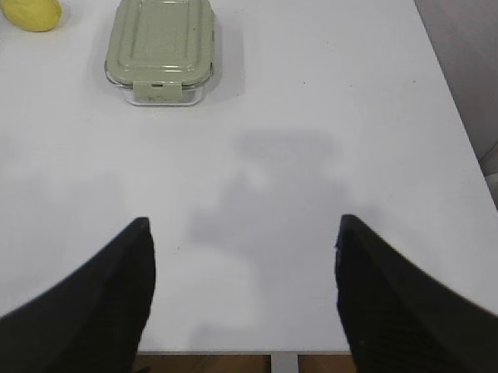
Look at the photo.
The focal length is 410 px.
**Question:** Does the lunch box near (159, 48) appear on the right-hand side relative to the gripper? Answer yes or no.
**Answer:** no

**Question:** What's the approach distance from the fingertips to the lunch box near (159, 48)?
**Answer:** 0.327 meters

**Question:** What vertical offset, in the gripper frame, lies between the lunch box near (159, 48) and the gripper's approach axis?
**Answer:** 0.003 meters up

